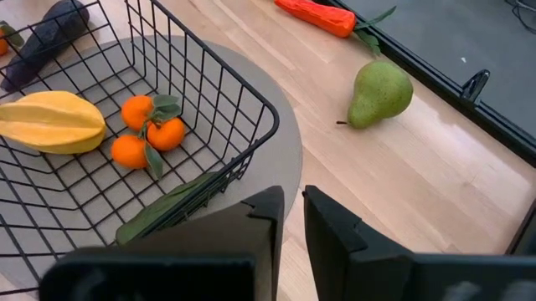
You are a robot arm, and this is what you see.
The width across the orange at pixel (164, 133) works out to 0.043 m.
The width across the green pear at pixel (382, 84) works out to 0.076 m.
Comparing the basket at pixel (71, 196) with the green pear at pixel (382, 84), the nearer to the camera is the basket.
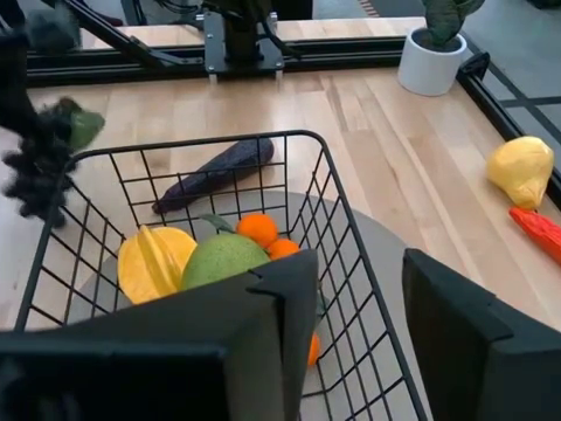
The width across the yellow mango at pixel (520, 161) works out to 0.074 m.
